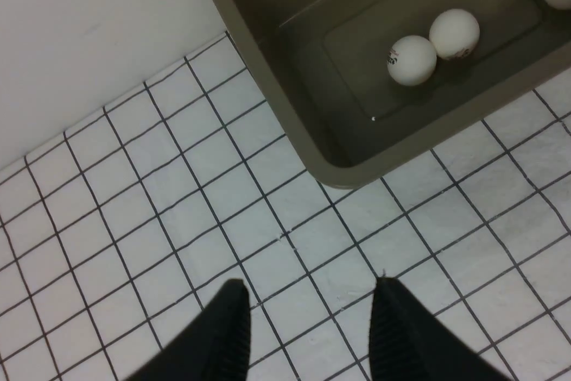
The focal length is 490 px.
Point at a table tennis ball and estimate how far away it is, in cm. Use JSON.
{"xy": [411, 54], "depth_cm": 39.8}
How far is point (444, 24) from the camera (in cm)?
40.1
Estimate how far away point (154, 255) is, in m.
0.445
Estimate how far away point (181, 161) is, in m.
0.460
